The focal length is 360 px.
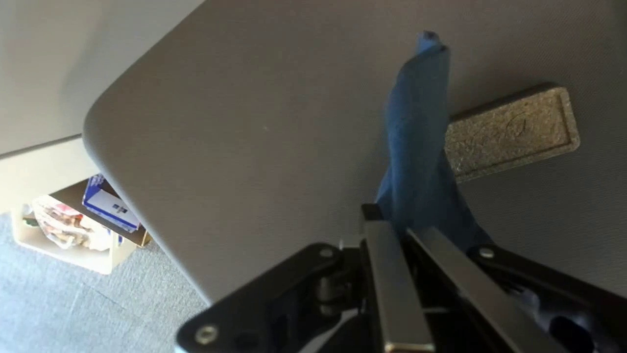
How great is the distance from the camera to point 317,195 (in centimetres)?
34.0

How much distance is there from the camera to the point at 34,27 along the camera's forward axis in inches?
14.13

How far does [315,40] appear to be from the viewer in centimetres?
30.5

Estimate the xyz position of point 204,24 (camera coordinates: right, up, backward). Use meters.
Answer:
(-0.100, 0.138, -0.323)

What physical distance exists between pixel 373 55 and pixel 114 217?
101.7cm

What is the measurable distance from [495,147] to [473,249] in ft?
0.574

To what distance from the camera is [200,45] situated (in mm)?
328

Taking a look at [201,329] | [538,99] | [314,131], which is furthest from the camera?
[314,131]

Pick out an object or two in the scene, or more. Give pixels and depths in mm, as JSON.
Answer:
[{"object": "small rimmed block", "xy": [514, 132], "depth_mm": 267}]

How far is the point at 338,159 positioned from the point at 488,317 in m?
0.248

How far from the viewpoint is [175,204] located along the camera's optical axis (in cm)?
38.1

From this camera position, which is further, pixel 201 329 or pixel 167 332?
pixel 167 332

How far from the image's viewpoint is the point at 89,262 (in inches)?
51.54

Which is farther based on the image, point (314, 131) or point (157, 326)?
point (157, 326)

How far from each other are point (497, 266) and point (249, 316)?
0.079 m

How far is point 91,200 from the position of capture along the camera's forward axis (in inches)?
41.45

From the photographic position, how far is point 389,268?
104mm

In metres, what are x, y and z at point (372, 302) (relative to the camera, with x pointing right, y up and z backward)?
(0.014, -0.031, -0.090)
